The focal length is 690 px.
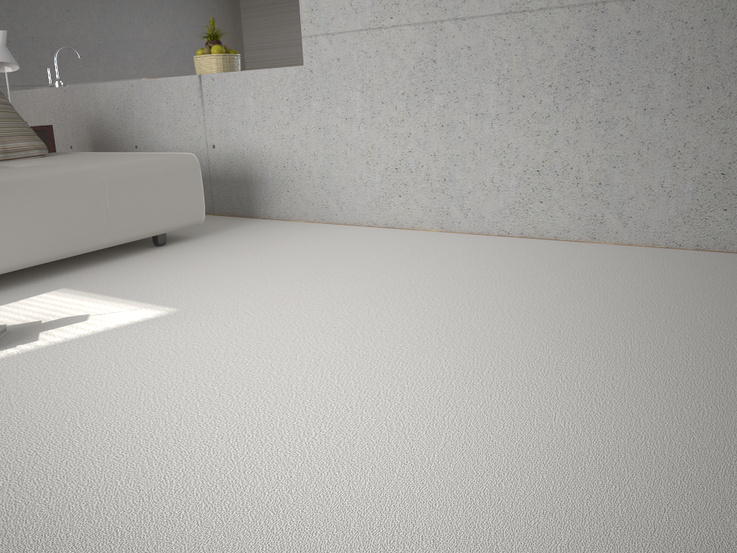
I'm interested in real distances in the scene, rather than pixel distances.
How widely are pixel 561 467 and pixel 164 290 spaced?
6.86ft

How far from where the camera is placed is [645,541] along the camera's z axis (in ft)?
4.21

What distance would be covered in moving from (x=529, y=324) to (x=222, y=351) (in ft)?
3.46

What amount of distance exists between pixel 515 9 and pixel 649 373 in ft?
7.29

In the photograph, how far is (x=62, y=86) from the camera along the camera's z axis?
5.68 m

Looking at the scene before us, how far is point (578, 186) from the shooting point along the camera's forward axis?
352 cm

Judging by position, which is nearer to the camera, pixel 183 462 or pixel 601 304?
pixel 183 462

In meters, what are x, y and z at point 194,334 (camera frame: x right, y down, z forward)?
(-0.63, 0.21, 2.51)

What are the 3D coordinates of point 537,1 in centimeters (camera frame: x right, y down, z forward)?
(86, -139, 338)

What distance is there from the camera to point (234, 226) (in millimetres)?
4544

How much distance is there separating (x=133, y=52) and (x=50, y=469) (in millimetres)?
7615

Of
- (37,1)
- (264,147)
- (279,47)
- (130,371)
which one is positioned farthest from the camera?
(279,47)

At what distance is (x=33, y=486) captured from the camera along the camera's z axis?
62.2 inches

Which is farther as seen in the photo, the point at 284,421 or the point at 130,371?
the point at 130,371

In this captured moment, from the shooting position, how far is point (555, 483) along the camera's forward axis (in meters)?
1.47

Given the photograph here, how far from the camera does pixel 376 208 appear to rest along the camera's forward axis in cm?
424

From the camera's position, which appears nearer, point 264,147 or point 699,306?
point 699,306

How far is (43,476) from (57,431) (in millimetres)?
227

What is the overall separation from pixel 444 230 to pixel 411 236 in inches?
8.7

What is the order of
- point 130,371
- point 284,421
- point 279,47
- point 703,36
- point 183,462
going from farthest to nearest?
point 279,47 → point 703,36 → point 130,371 → point 284,421 → point 183,462

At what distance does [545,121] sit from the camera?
3523mm

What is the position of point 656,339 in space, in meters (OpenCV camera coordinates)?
(0.91, 0.20, 2.21)

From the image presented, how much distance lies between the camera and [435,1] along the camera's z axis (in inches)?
145
